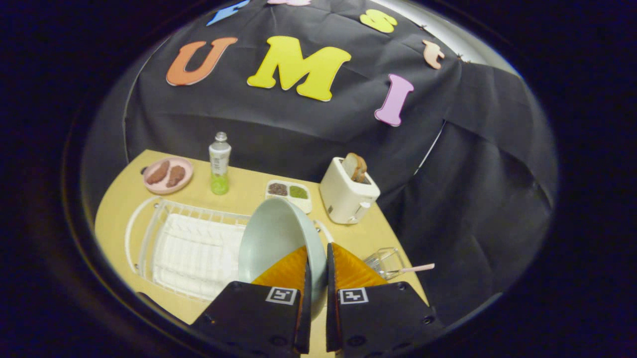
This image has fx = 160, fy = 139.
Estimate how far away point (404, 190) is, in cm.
98.2
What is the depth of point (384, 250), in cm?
38.0
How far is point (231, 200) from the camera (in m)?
0.459
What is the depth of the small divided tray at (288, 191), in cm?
60.3
